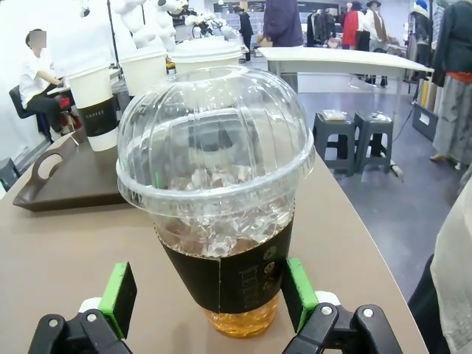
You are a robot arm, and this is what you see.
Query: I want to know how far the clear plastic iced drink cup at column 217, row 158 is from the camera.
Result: 92 mm
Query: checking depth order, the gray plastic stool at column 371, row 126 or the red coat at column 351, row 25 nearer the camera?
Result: the gray plastic stool
